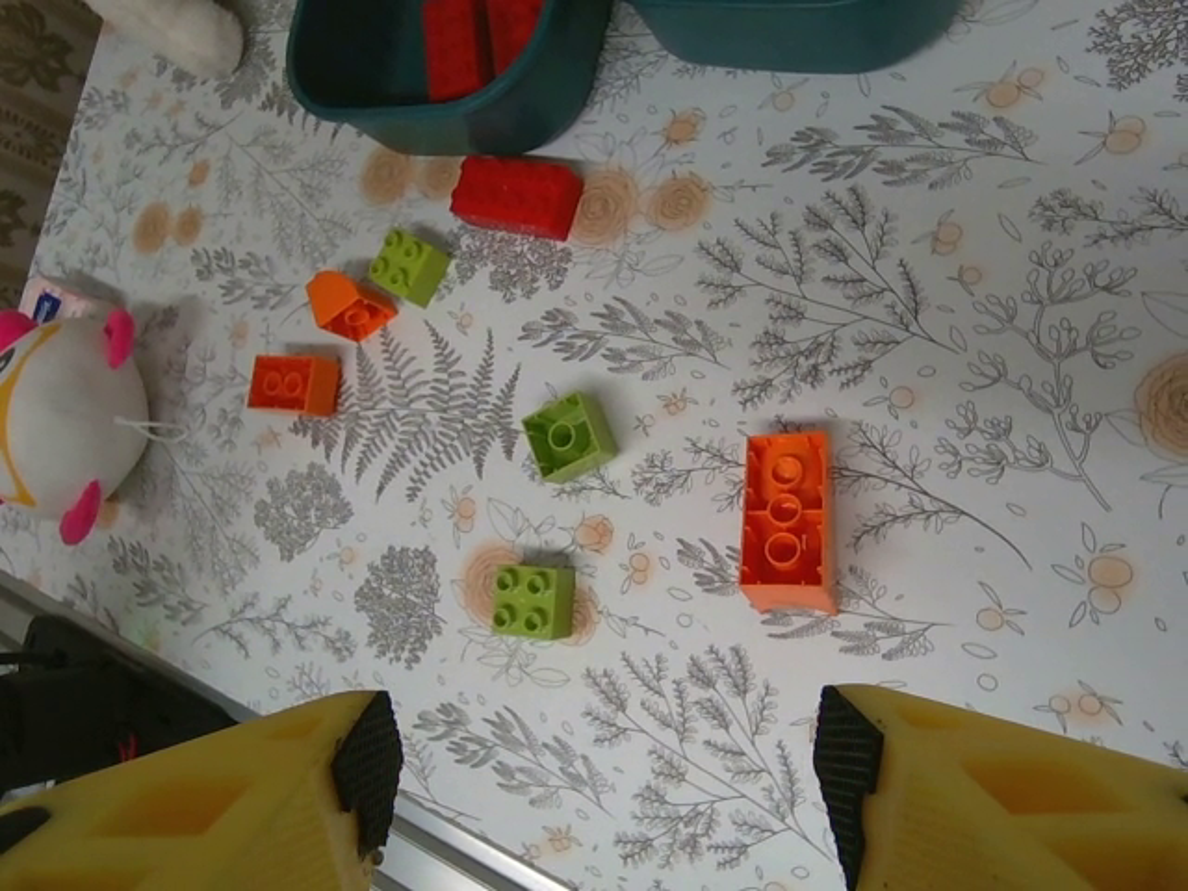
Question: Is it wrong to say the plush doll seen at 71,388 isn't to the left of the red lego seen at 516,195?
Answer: yes

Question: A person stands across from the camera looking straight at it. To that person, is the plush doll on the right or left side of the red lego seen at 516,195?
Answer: right

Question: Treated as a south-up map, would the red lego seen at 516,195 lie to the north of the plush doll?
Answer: no

